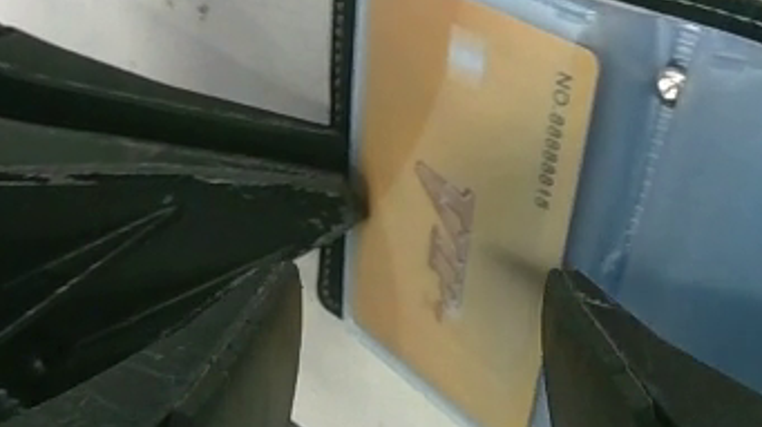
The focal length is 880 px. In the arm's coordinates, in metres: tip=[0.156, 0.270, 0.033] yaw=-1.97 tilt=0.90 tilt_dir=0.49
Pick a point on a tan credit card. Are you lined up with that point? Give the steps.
Tan credit card: at (474, 119)
Where the gripper would land if lowered straight down: (492, 250)
Offset right in the image ~ -0.005 m
Offset up in the image ~ 0.024 m
Image right, in the arm's axes = (cos(yaw), sin(yaw)) = (cos(-1.97), sin(-1.97)) = (-0.389, -0.921)
Image up, in the arm's axes = (-sin(yaw), cos(yaw)) = (0.921, -0.389)
Move = offset right * image right + offset up * image up = -0.005 * (-0.389, -0.921) + 0.024 * (0.921, -0.389) = (0.024, -0.005) m
Goal = tip + move = (0.156, 0.270) + (0.024, -0.005) = (0.180, 0.265) m
Length of the move = sqrt(0.024**2 + (-0.005)**2) = 0.025 m
Lined up (within 0.02 m)? 0.025 >= 0.02, so no
